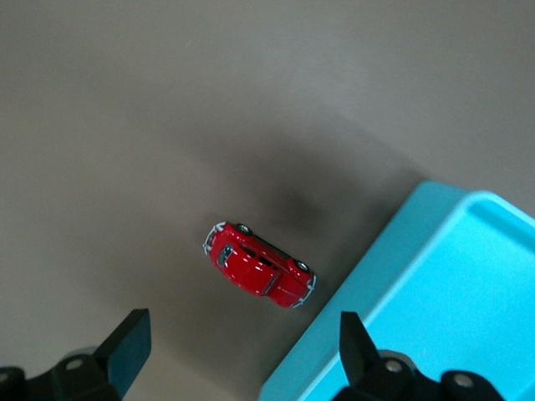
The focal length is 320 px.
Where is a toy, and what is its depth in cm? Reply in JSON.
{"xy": [257, 266], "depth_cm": 29.1}
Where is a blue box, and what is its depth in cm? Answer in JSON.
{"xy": [440, 290], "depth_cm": 31.5}
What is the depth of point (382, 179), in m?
0.295
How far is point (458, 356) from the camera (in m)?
0.330
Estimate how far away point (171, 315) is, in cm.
35.8
